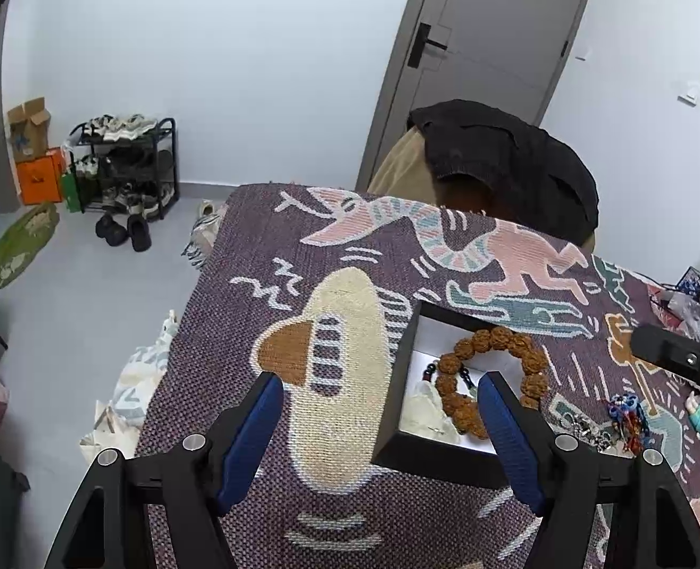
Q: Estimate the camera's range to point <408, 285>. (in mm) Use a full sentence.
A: The distance from the camera to point <408, 285> comes out to 353 millimetres.
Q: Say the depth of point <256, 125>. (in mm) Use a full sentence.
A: The image puts point <256, 125> at a depth of 1467 millimetres.
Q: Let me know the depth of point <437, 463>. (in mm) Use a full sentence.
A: Measured from the camera, point <437, 463> is 179 millimetres away.
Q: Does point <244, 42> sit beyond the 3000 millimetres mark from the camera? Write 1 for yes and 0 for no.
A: 0
